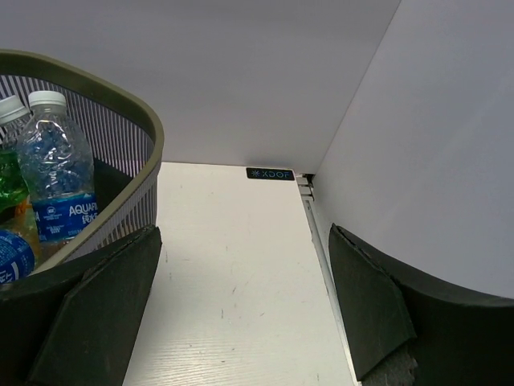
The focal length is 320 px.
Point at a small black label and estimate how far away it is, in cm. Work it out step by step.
Position in the image: (255, 173)
Edge pixels: (246, 173), (293, 175)
Apparent span = √((293 − 246)² + (175 − 173)²) = 47 px
True span ≈ 10.9 cm
Distance = focal length × true span / apparent span = 320 × 10.9 / 47 = 74.2 cm
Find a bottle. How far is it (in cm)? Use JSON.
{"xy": [54, 149], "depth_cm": 29.6}
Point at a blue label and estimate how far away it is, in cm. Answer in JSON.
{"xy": [61, 217], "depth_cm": 29.7}
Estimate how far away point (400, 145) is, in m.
0.477
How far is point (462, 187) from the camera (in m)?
0.371
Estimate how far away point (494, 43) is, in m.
0.338
